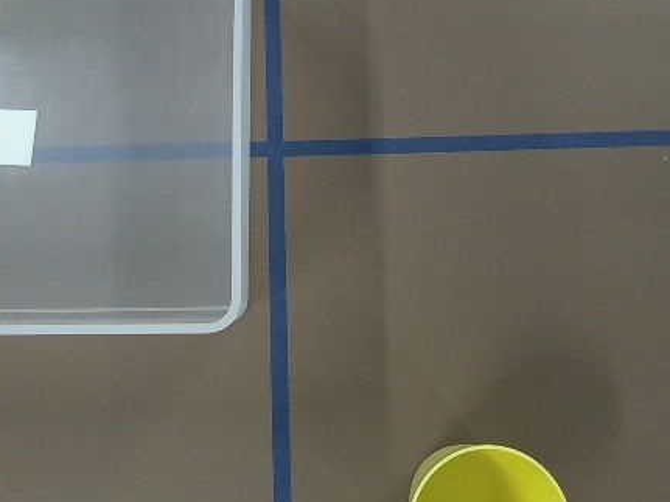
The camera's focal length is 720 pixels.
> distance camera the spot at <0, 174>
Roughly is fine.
Approximately 17 inches.
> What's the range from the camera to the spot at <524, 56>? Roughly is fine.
I'd estimate 18 inches.
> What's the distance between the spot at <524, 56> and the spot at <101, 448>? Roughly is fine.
Close to 14 inches.
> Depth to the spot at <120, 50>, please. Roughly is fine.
18 inches.
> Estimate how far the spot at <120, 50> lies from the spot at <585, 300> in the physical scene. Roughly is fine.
About 13 inches apart.
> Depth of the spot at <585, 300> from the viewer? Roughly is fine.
Estimated at 17 inches.
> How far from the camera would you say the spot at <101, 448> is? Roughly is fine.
Depth: 17 inches.
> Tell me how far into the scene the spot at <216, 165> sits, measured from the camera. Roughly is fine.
Roughly 17 inches from the viewpoint.
